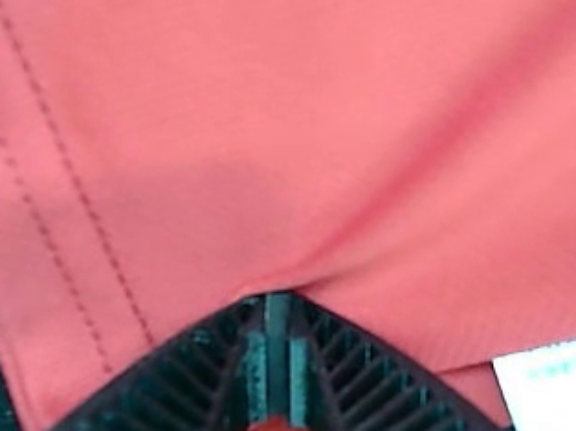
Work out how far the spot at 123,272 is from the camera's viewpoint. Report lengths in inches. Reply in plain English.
The spot at 123,272 has a depth from the camera of 5.0 in.
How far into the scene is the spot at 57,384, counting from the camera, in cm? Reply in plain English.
Looking through the camera, the spot at 57,384 is about 12.7 cm away.
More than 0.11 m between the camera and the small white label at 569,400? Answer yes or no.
yes
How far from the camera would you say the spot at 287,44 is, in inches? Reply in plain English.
Measured from the camera, the spot at 287,44 is 4.9 in away.
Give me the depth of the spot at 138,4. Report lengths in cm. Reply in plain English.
From the lens, the spot at 138,4 is about 12.2 cm away.
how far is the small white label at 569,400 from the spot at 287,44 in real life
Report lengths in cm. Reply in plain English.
The small white label at 569,400 lies at a distance from the spot at 287,44 of about 7.6 cm.
